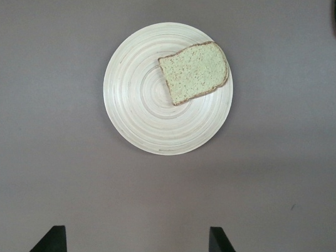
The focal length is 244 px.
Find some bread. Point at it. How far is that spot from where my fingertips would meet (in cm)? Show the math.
Where the fingertips would meet: pixel (137, 241), depth ≈ 16.4 cm
Bread: pixel (195, 71), depth ≈ 55.5 cm
Ahead = object depth − fingertip depth = 55.5 − 16.4 = 39.1 cm
Right of the fingertips ≈ 10.7 cm
Down from the fingertips ≈ -24.0 cm
Straight-line distance = √(ahead² + right² + down²) = √(39.1² + 10.7² + (-24.0)²) = 47.1 cm
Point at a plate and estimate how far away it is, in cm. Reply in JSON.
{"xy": [139, 103], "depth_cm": 60.3}
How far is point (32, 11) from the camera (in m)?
0.588
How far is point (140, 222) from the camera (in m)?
0.668
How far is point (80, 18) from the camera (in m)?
0.587
